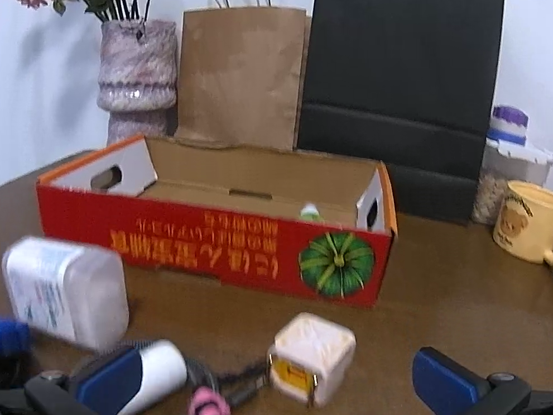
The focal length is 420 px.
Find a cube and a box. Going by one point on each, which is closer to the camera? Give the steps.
Cube: pixel (315, 360), depth ≈ 23.2 cm
Box: pixel (217, 248), depth ≈ 34.1 cm
Comparison: 23.2 < 34.1
Closer to the camera: cube
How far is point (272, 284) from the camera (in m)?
0.347
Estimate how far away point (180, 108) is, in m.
0.654
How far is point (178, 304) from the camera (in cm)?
32.4
